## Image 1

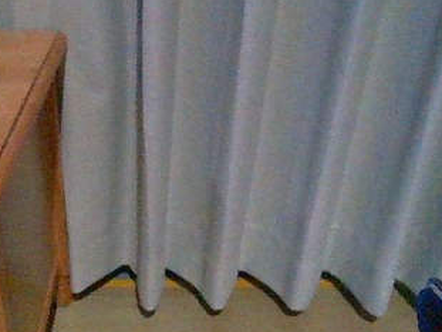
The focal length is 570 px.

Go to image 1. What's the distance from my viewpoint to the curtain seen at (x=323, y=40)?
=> Depth: 817 millimeters.
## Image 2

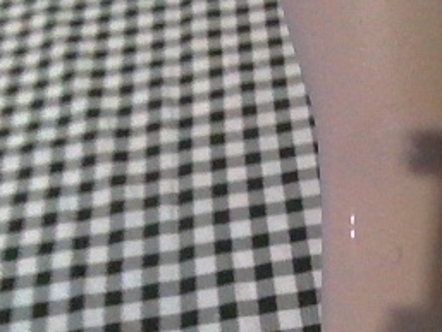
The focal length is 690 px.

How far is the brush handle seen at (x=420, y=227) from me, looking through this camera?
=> Approximately 75 millimeters.
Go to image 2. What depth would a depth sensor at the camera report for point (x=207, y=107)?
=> I'd estimate 467 millimeters.
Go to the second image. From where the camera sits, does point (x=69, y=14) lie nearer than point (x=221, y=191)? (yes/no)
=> no
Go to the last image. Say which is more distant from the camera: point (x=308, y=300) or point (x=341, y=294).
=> Point (x=308, y=300), I'd say.
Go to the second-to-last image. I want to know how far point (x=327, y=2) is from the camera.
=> Maybe 789 millimeters.
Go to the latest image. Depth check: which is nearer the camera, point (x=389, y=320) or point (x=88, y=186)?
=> The closer one is point (x=389, y=320).
